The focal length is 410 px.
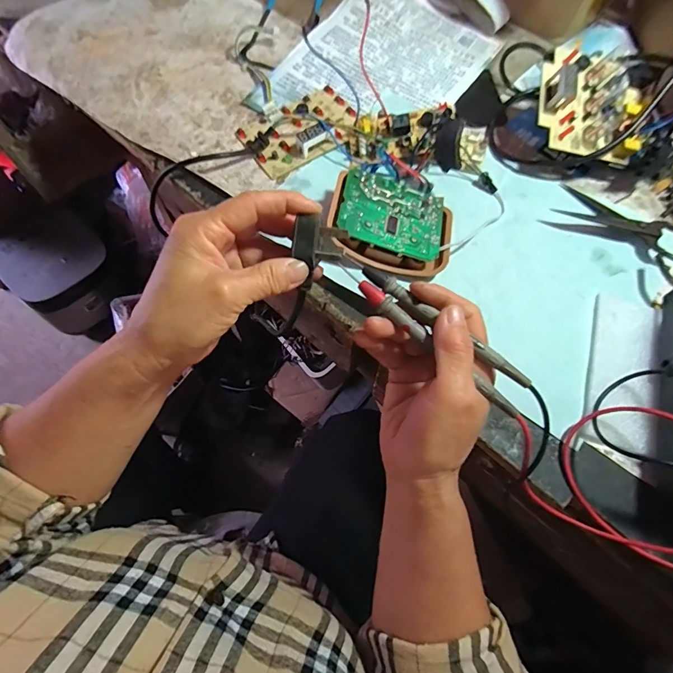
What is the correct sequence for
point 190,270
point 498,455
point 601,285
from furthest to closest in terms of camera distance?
point 601,285
point 498,455
point 190,270

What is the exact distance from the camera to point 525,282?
38.1 centimetres

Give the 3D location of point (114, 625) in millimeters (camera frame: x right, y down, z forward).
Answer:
(-125, 162, 230)

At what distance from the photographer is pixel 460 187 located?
1.401 ft

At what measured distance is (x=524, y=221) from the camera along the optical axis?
16.17 inches

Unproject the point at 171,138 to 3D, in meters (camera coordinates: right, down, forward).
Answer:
(-0.186, -0.224, 0.460)

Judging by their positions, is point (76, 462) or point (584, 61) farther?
point (584, 61)

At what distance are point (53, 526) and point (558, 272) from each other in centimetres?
45.7

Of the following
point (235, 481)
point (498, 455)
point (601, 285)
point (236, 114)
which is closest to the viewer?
point (498, 455)

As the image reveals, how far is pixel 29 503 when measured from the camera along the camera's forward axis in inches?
10.31

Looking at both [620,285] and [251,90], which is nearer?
[620,285]

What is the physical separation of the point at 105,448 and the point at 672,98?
60.6 cm

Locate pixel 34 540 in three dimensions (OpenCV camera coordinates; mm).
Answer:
(-200, 135, 271)

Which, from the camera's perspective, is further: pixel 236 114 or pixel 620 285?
pixel 236 114

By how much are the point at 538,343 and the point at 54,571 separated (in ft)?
1.25

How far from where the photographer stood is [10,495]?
0.26 m

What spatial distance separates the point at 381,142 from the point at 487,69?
0.20 meters

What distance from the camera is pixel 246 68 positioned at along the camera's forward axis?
1.668ft

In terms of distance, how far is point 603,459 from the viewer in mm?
314

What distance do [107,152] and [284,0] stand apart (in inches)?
14.36

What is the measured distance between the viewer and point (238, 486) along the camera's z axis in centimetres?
101.0

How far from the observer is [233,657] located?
0.776 feet

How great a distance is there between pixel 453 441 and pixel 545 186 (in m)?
0.33
